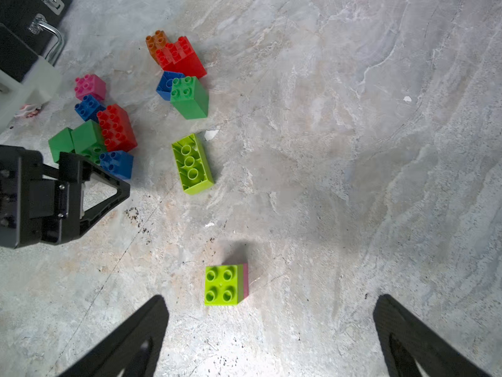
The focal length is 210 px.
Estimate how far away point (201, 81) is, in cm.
31.3
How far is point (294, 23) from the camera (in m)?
0.317
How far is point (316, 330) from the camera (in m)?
0.209
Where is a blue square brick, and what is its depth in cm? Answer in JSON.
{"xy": [88, 109], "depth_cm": 31.4}
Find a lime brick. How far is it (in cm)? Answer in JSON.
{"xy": [196, 179], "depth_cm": 25.2}
